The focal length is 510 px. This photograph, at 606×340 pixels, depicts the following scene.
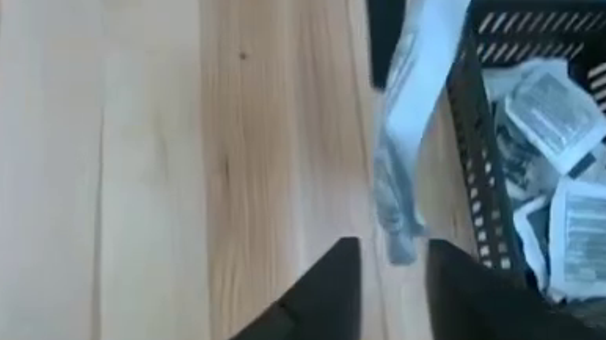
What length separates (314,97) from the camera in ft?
0.825

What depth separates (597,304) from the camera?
22.6 centimetres

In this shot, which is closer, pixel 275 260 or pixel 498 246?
pixel 498 246

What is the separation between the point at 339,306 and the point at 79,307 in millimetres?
171

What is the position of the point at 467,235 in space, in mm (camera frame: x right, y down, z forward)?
(81, 33, 246)

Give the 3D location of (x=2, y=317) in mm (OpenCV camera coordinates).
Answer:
(-116, 57, 206)

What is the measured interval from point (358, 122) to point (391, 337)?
10.3 cm

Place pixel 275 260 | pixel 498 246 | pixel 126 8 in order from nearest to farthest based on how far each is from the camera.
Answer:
pixel 498 246 < pixel 275 260 < pixel 126 8

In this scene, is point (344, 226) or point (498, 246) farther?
point (344, 226)

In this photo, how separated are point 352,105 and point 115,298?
13.7 centimetres

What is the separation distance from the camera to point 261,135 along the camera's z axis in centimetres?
24.2

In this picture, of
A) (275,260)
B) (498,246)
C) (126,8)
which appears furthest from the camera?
(126,8)

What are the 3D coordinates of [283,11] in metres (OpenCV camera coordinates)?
(-0.009, -0.080, 0.261)

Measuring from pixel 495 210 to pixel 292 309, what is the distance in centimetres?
15.8

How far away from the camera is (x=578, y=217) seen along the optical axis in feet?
0.769

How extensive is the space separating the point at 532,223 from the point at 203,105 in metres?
0.164

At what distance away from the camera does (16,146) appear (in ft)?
0.735

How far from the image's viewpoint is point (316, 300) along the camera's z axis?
76 millimetres

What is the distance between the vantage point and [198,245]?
0.738 feet

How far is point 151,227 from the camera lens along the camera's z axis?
0.224 metres

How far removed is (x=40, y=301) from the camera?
21.0cm

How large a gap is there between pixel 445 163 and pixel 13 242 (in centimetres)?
19.5
